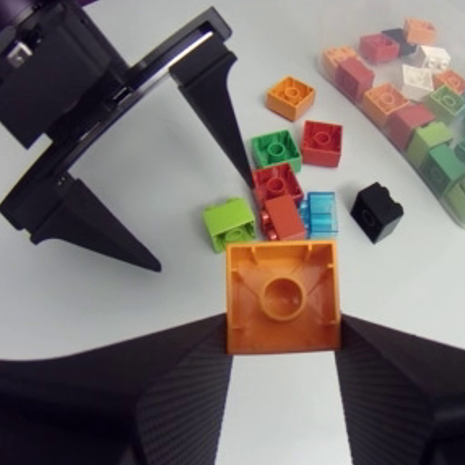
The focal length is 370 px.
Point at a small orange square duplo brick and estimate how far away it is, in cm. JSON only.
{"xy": [283, 295], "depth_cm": 9.9}
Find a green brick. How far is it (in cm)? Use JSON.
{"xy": [230, 220], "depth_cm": 24.3}
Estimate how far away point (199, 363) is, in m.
0.071
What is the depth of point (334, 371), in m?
0.230
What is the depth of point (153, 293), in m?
0.247
